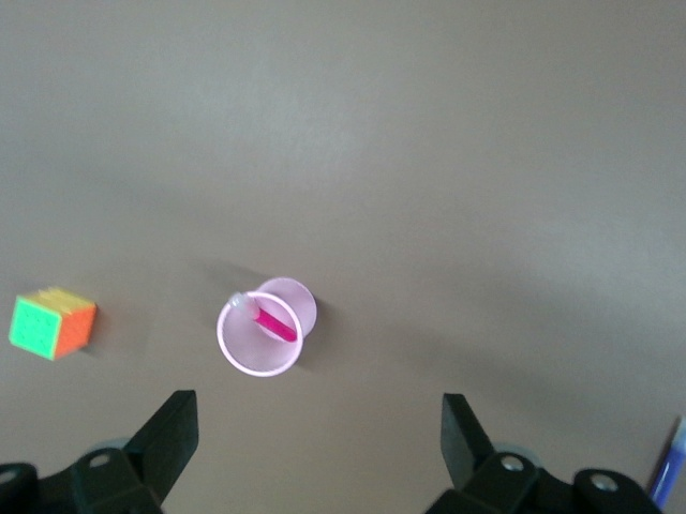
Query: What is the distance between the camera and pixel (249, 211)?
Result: 50.4 cm
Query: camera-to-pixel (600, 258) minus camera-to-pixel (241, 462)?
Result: -9.2 cm
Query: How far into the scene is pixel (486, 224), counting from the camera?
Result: 47.3 cm
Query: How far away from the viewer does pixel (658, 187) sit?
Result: 44.4 cm
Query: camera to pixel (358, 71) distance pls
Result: 46.6 cm
